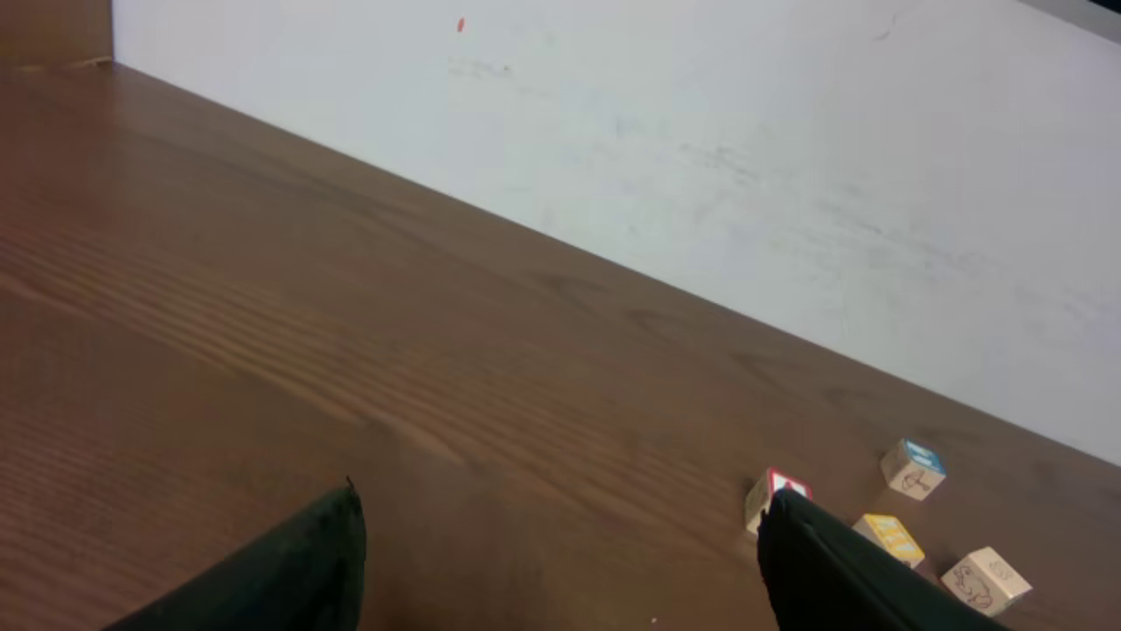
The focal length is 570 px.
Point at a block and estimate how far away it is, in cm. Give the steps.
Position in the image: (913, 470)
Endpoints: (894, 487), (931, 450)
Size in pixels = √((931 - 894)² + (487 - 450)²) = 52 px
True size ≈ 4.1 cm
Distance from the camera = focal length · true size / size in pixels = 570 · 4.1 / 52 = 44.9 cm
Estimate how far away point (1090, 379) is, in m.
0.606
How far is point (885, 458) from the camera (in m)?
0.465
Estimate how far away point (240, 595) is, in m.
0.062
